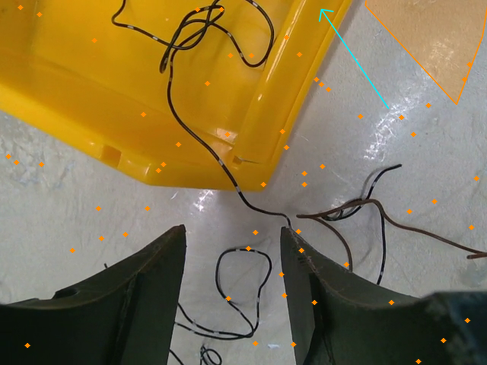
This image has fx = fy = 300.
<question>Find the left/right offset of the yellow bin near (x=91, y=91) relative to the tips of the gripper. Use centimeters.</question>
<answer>left by 7.3</answer>
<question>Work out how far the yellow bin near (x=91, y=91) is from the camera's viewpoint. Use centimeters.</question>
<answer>15.2</answer>
